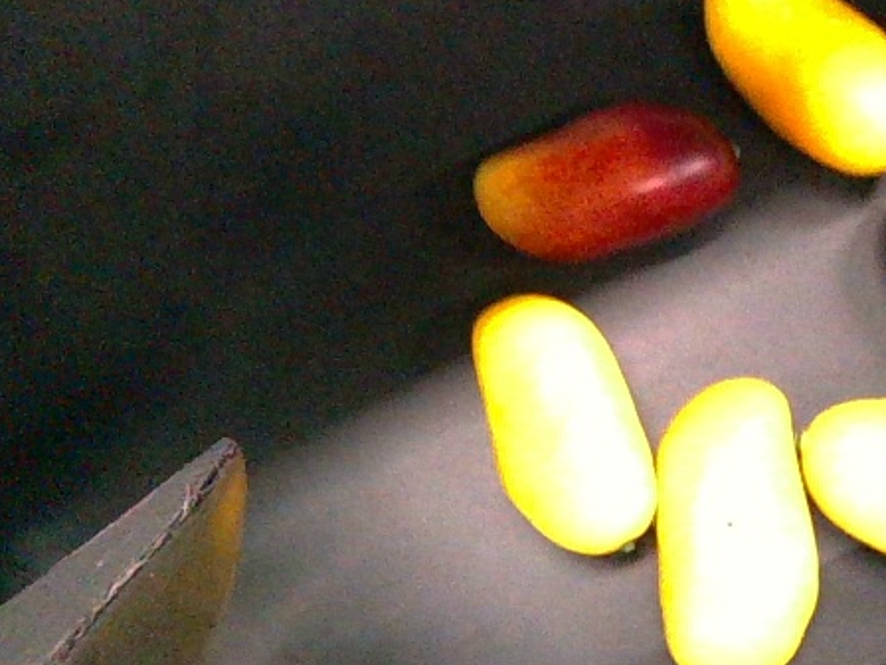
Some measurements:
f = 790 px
**If someone looks at a mirrored copy of this photo, which side, right or left, should they search for the dark tray at column 228, row 111?**
right

**Should a planner that only sees the right half of the picture be able to grasp the red mango?**
yes

**If the goal is to get the dark tray at column 228, row 111 nearer the photo's vertical midline, should I tap its left or right side?**
left

**Which way, left or right, should the robot turn its wrist to bring the red mango to the middle of the picture?**
right

